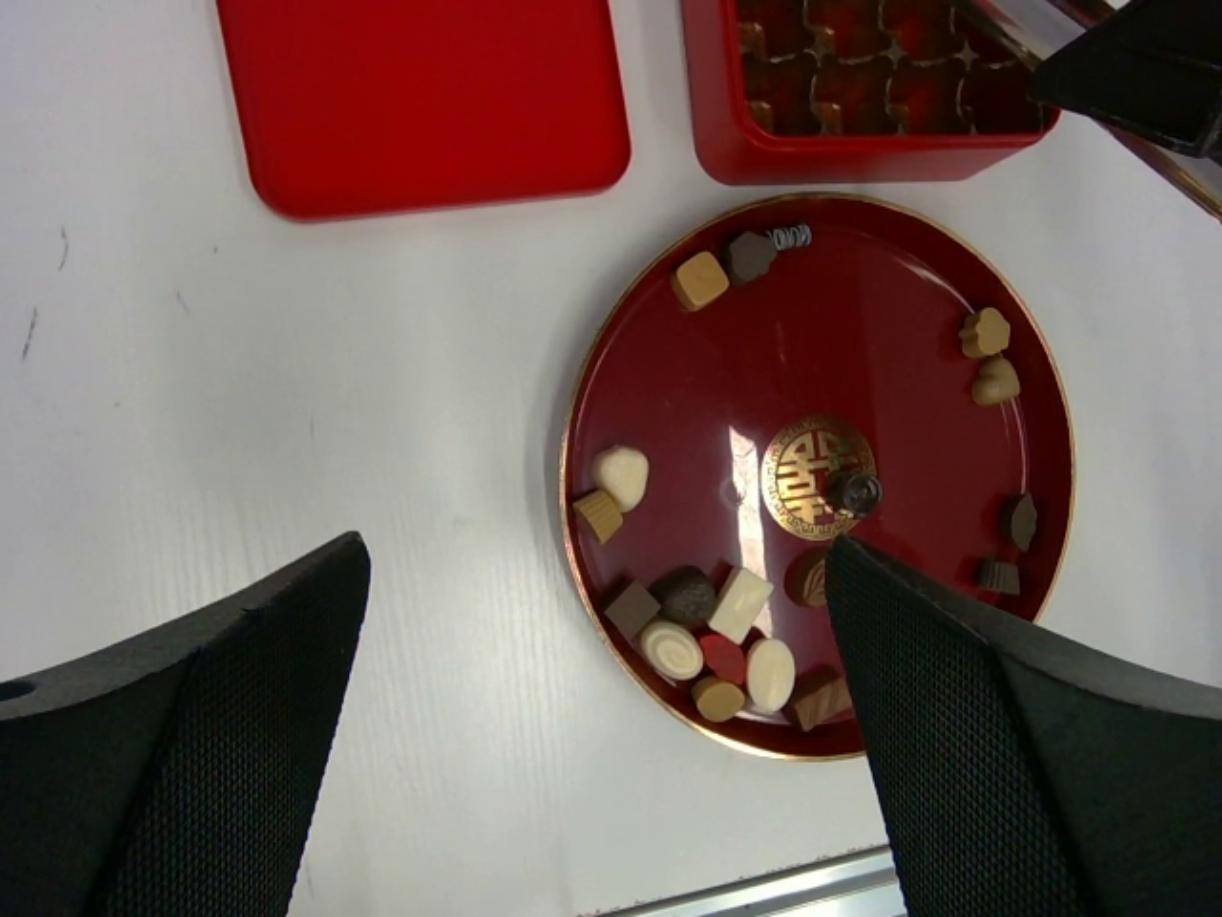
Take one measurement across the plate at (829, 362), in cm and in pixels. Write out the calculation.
Real size ~ 29.6 cm
Edges: (598, 626), (1021, 304)
Size in the image = sqrt((1021 - 598)**2 + (626 - 304)**2) = 532 px
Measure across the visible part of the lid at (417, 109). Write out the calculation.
Real size ~ 18.8 cm
Edges: (237, 109), (623, 109)
Size in the image = 623 - 237 = 386 px
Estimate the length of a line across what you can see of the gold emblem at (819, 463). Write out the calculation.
Real size ~ 6.9 cm
Edges: (795, 533), (836, 418)
Size in the image = sqrt((836 - 795)**2 + (533 - 418)**2) = 122 px
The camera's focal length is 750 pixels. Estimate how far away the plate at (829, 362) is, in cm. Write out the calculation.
Depth = focal length * real size / size in the image = 750 * 29.6 / 532 = 41.7 cm
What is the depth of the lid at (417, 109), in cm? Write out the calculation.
Depth = focal length * real size / size in the image = 750 * 18.8 / 386 = 36.5 cm
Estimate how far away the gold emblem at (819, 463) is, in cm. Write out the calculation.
Depth = focal length * real size / size in the image = 750 * 6.9 / 122 = 42.4 cm
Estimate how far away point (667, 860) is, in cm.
40.5
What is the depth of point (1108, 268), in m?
0.46
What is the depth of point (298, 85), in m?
0.36
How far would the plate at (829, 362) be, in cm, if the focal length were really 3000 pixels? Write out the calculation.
Depth = focal length * real size / size in the image = 3000 * 29.6 / 532 = 166.9 cm
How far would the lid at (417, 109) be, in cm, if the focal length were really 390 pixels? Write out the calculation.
Depth = focal length * real size / size in the image = 390 * 18.8 / 386 = 19.0 cm
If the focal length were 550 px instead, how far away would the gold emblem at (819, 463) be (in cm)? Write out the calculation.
Depth = focal length * real size / size in the image = 550 * 6.9 / 122 = 31.1 cm
